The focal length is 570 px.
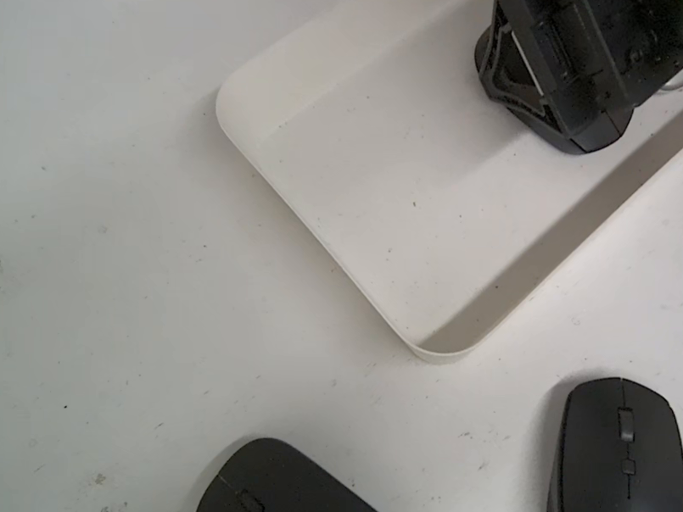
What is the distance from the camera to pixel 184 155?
35.8cm

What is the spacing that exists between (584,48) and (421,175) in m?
0.110

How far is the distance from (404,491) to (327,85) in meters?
0.225

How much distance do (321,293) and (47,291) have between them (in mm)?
143

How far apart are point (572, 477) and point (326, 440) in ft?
0.386

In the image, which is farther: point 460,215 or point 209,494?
point 460,215

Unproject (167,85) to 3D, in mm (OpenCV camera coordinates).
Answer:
(-99, -94, 382)

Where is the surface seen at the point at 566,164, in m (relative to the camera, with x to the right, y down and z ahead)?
(0.130, -0.049, 0.316)

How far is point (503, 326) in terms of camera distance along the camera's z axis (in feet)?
0.934

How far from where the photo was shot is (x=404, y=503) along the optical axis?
259mm

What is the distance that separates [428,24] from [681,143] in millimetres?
171

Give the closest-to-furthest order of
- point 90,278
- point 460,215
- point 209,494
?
1. point 209,494
2. point 460,215
3. point 90,278

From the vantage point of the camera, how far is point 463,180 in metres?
0.321

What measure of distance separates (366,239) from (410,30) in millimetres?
138

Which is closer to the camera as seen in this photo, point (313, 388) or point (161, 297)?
point (313, 388)

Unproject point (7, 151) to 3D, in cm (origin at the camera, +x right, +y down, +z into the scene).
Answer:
(-18.4, -5.3, 37.8)

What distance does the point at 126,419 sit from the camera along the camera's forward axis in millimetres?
300

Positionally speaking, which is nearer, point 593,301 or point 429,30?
point 593,301

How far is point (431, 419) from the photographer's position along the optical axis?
27.2 cm

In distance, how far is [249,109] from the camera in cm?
35.4

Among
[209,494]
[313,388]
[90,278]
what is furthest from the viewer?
[90,278]

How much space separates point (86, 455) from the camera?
29.6 centimetres

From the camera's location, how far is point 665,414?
9.31 inches
